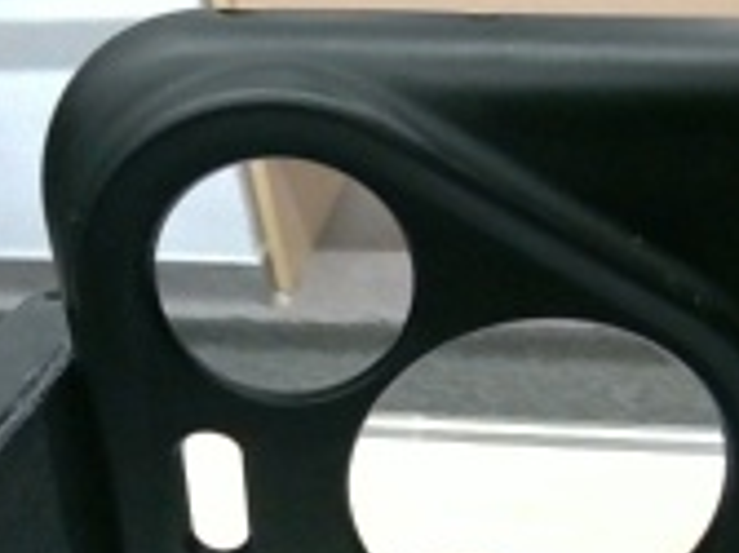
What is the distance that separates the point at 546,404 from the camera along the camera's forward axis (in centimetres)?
135.4

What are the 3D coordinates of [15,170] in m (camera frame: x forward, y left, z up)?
(1.588, 0.560, 0.171)

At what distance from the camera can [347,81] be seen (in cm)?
6.7

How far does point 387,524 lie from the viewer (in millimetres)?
396

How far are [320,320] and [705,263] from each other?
1517 millimetres

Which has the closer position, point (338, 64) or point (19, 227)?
point (338, 64)

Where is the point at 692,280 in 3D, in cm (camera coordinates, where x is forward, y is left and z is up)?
(6.9, -2.4, 0.0)

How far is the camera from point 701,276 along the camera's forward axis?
69 mm

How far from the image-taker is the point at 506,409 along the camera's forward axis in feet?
4.468

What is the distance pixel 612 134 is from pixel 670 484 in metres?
0.352

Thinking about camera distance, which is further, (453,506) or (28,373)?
(453,506)

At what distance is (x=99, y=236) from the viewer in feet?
0.240

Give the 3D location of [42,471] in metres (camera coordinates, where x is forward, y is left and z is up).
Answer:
(0.075, 0.024, -0.015)

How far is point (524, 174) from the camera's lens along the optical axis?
0.068m

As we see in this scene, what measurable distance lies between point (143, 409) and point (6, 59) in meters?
1.526

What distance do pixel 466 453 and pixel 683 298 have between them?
0.363 metres

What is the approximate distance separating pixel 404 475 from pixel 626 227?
361 mm

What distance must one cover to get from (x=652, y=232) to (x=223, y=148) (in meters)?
0.031

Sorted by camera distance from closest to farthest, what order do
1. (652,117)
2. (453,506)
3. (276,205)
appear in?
(652,117) → (453,506) → (276,205)

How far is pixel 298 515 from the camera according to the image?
81mm

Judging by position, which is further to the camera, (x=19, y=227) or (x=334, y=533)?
(x=19, y=227)

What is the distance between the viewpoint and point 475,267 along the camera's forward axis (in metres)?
0.070

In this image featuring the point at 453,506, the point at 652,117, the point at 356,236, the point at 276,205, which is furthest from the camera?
the point at 356,236
